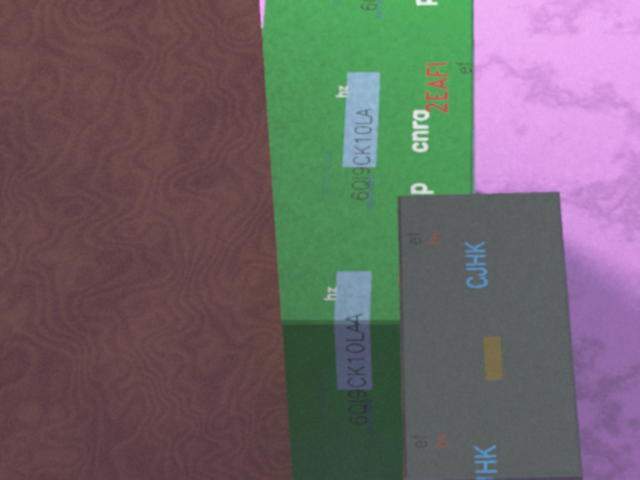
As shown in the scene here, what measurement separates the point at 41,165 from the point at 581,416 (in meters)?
0.322

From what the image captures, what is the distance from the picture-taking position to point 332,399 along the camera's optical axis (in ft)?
2.665

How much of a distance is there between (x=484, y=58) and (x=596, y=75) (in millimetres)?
39

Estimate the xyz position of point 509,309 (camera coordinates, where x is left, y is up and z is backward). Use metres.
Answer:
(-0.043, -0.016, -0.682)

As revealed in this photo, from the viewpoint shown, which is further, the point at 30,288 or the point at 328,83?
the point at 328,83

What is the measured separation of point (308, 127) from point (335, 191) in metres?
0.029

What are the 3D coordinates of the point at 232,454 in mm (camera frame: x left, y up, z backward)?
(20, -49, -683)

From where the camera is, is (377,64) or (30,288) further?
(377,64)

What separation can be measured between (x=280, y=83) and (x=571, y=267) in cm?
12.9

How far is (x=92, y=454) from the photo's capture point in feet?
2.191

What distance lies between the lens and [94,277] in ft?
2.078

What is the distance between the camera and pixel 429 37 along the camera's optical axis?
87.9cm

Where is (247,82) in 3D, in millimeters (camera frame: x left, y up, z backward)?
(15, 32, -612)

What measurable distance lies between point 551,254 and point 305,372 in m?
0.129

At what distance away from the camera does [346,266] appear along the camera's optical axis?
808 mm

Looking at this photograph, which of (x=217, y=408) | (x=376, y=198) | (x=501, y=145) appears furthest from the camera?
(x=501, y=145)

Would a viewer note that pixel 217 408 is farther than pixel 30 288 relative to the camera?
Yes

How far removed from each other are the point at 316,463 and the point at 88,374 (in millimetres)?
188

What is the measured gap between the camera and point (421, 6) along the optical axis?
0.889 m

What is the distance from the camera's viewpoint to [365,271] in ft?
2.645

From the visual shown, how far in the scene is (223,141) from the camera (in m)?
0.621

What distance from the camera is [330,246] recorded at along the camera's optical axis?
0.814 m

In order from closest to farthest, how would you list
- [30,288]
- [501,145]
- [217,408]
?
[30,288]
[217,408]
[501,145]
